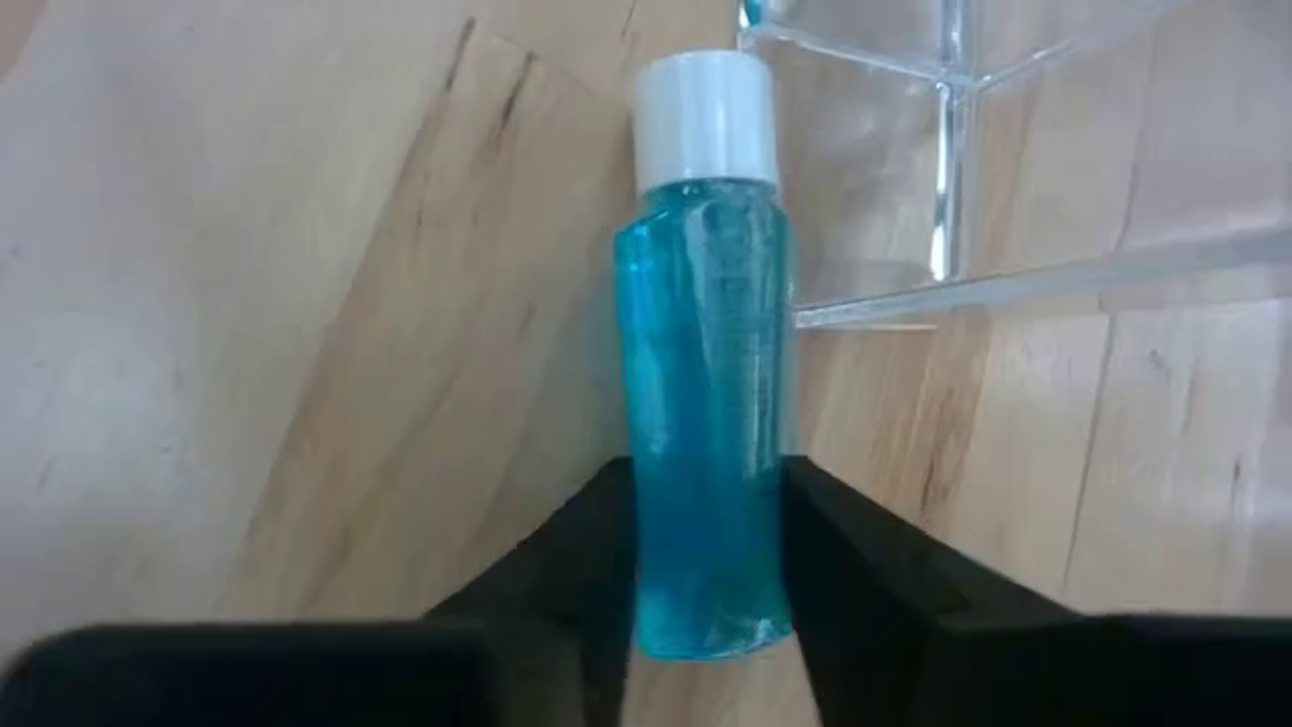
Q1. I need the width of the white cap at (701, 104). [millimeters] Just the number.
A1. 20

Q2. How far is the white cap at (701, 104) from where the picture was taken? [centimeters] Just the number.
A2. 9.1

